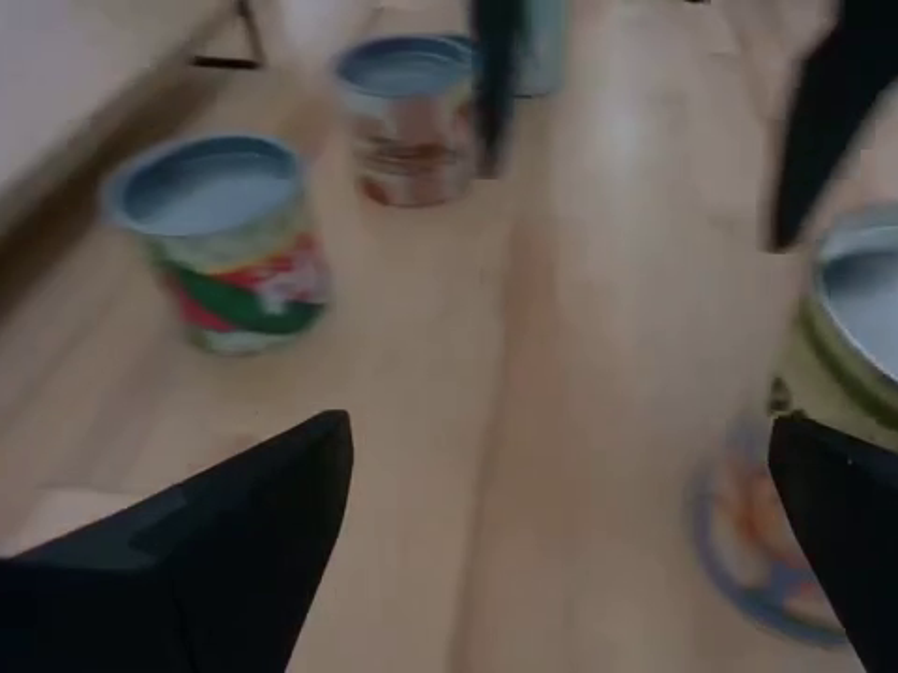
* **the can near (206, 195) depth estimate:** 0.22 m.
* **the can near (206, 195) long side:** 0.08 m.
